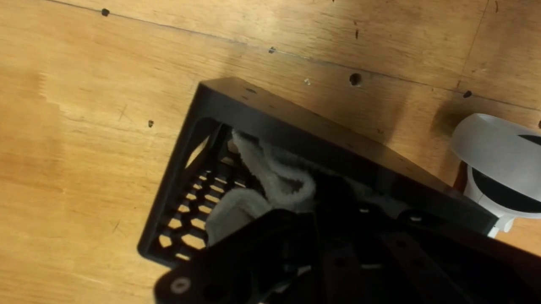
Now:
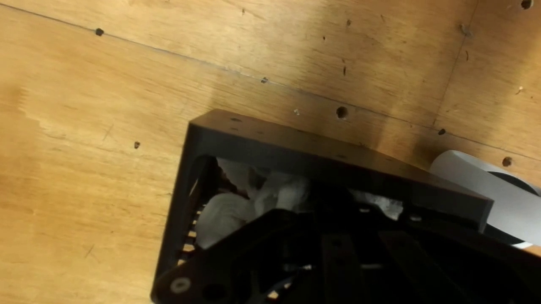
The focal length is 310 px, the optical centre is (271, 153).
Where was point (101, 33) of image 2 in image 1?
[107, 13]
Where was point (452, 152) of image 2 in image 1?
[478, 115]
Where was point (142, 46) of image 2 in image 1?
[147, 23]
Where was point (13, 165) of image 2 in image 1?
[40, 148]
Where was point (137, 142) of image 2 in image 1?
[150, 121]
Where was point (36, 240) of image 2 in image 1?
[68, 216]
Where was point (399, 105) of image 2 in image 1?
[418, 67]
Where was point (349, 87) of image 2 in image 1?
[362, 51]
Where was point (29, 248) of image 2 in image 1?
[63, 224]
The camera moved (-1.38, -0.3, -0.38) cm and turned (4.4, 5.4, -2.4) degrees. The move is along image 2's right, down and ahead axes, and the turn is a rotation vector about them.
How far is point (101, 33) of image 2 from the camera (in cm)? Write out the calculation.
Match in image 1: (107, 13)
Lens distortion: small
Corrected for the turn = (107, 13) rotated by (-4.4, -5.4, 2.4) degrees = (80, 27)
Shift in x = 80 − 101 = -21 px
Pixels from centre = 80 − 271 = -191 px
Depth = (focal length × move right − pixels from centre × move ahead) ÷ shift = (310 × (-1.38) − (-191) × (-0.38)) ÷ (-21) = (-427.8 − 72.58) ÷ (-21) = -500.38 ÷ (-21) = 23.8 cm
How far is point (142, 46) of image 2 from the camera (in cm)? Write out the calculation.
Match in image 1: (147, 23)
Lens distortion: small
Corrected for the turn = (147, 23) rotated by (-4.4, -5.4, 2.4) degrees = (121, 40)
Shift in x = 121 − 142 = -21 px
Pixels from centre = 121 − 271 = -150 px
Depth = (focal length × move right − pixels from centre × move ahead) ÷ shift = (310 × (-1.38) − (-150) × (-0.38)) ÷ (-21) = (-427.8 − 57) ÷ (-21) = -484.8 ÷ (-21) = 23.1 cm
